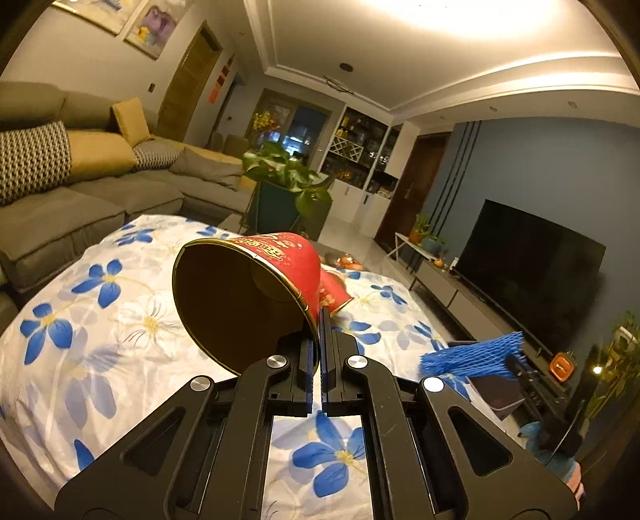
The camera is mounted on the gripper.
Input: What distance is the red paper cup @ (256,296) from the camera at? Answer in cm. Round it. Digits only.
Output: 15
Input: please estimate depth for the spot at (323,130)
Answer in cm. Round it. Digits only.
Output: 456
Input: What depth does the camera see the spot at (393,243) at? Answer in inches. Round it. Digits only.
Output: 153
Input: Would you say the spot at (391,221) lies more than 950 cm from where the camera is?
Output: no
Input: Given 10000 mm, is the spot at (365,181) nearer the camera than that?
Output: yes
